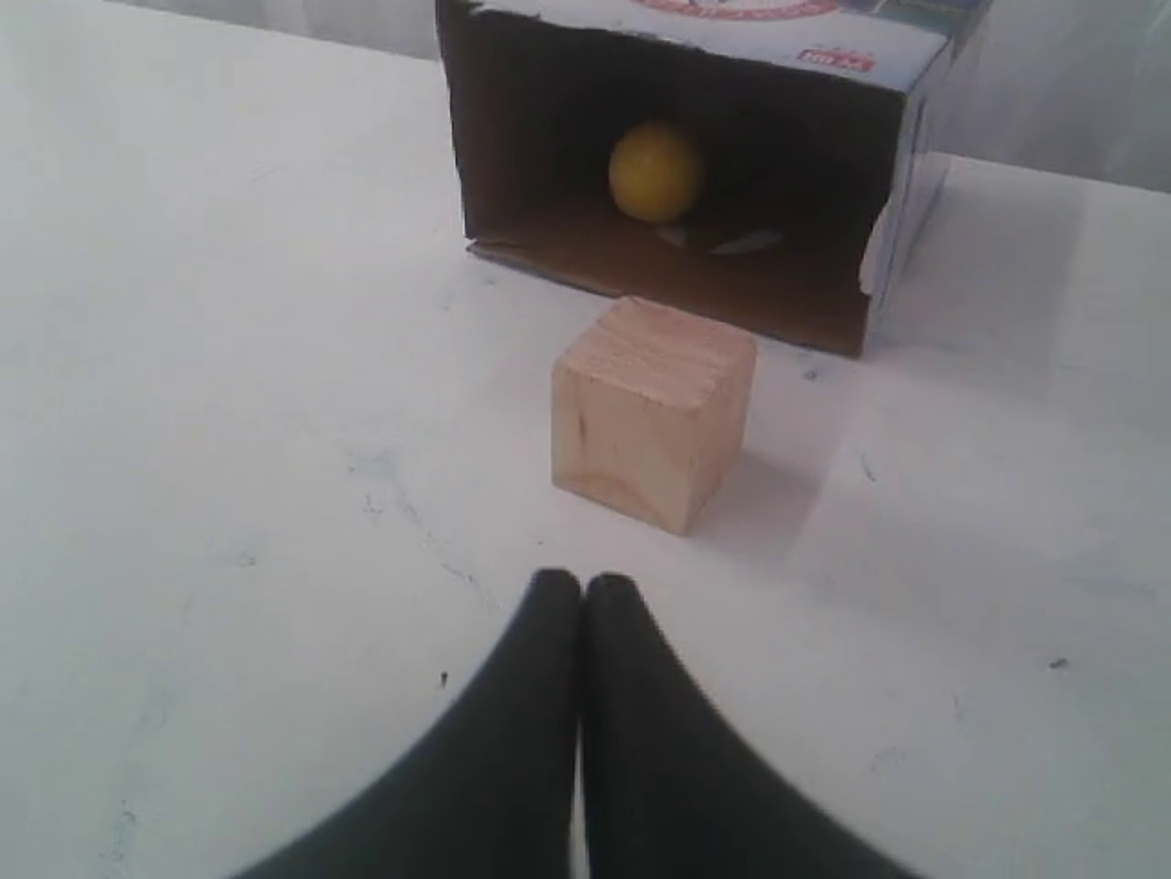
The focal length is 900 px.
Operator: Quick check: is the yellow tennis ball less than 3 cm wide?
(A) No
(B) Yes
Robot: (A)
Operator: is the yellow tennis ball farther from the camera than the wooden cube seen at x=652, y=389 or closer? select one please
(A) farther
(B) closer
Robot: (A)
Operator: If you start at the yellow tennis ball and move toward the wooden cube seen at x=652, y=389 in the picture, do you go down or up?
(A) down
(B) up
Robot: (A)
